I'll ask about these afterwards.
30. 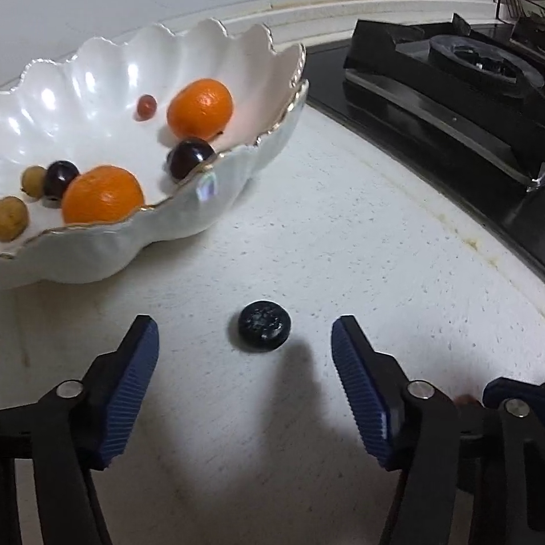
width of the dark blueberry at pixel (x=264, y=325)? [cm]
2.2
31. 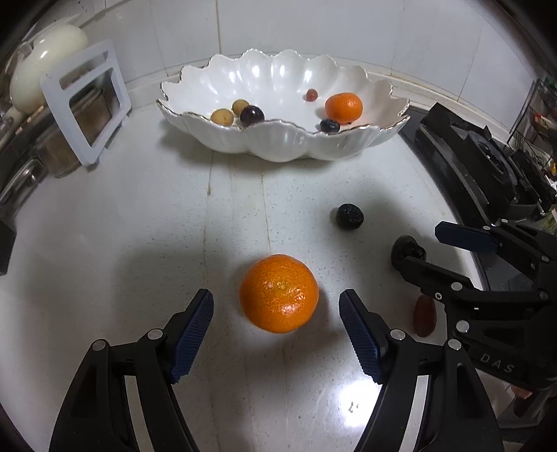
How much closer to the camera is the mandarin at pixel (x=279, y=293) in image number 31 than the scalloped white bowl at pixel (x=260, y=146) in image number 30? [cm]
3.8
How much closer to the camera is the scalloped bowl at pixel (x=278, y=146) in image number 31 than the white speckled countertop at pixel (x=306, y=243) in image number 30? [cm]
3.9
